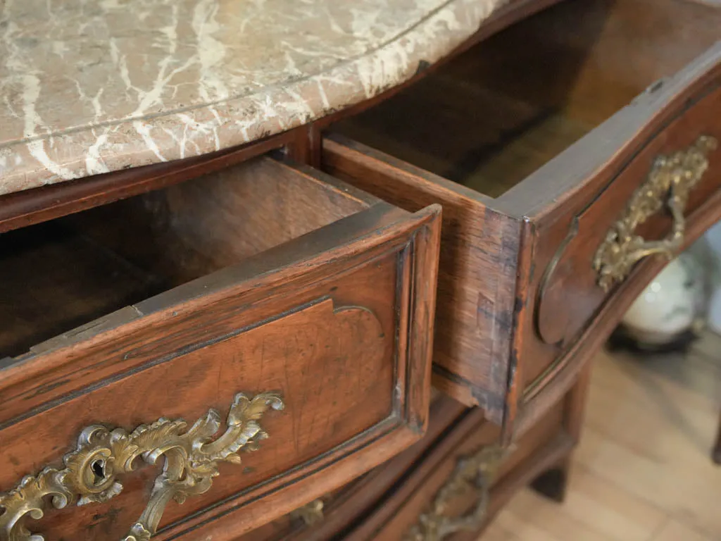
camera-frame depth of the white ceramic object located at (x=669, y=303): 261.2 cm
